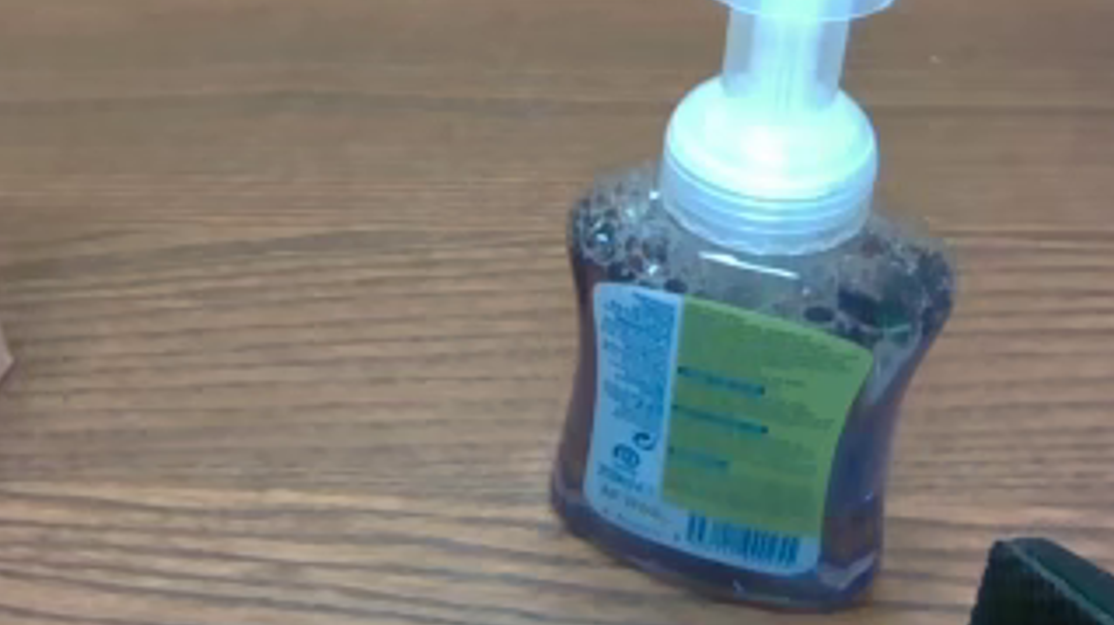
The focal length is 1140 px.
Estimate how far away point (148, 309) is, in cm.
38.3
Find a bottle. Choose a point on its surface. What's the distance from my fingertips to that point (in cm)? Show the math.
Where the fingertips would meet: pixel (413, 607), depth: about 9.5 cm
Bottle: pixel (763, 298), depth: about 22.9 cm
Ahead = object depth - fingertip depth = 22.9 - 9.5 = 13.4 cm
Right of the fingertips: about 7.0 cm
Down from the fingertips: about -1.3 cm
Straight-line distance = sqrt(ahead^2 + right^2 + down^2) = sqrt(13.4^2 + 7.0^2 + (-1.3)^2) = 15.2 cm
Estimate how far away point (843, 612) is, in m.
0.28
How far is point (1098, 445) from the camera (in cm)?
31.8
